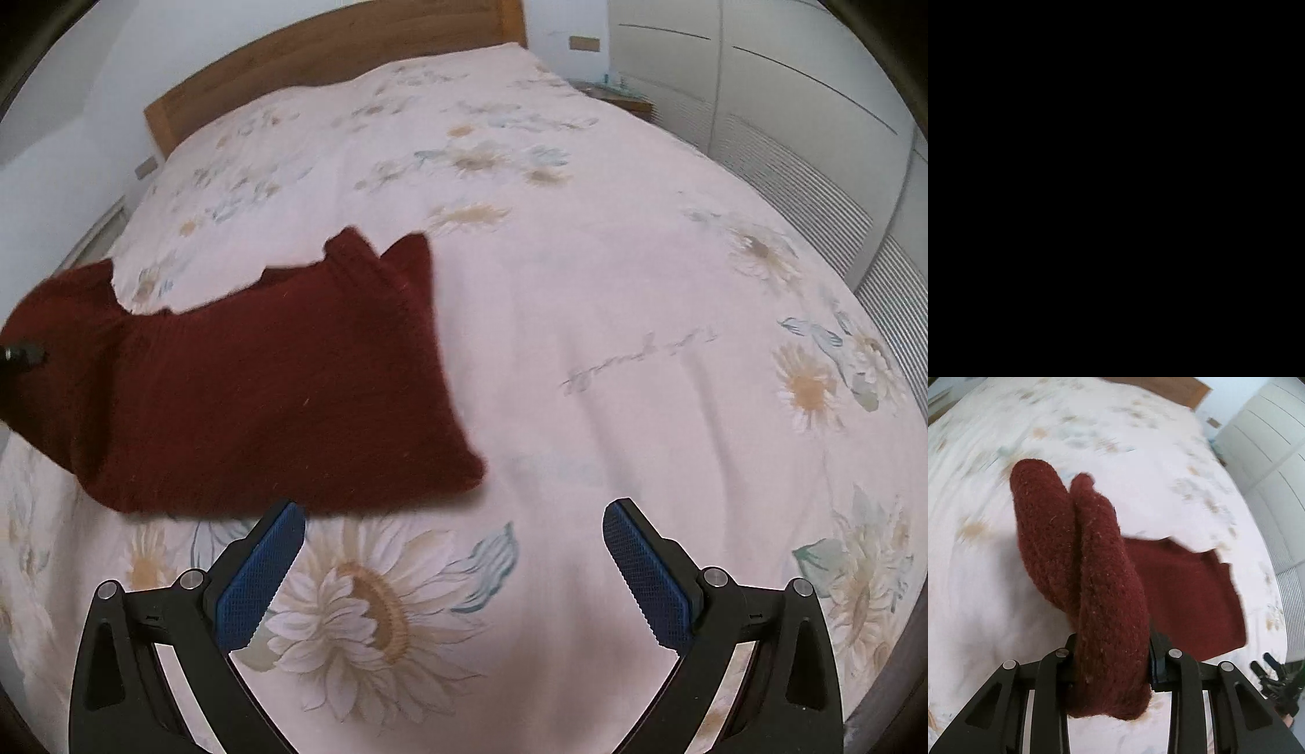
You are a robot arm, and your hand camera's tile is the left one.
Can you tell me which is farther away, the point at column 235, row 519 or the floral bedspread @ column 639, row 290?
The floral bedspread @ column 639, row 290.
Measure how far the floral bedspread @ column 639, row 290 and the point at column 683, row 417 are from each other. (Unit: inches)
4.4 inches.
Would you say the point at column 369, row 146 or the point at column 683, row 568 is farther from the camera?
The point at column 369, row 146.
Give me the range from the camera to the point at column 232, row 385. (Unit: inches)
9.0 inches.
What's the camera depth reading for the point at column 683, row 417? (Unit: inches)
7.6 inches.
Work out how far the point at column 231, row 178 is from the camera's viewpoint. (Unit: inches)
25.3 inches.
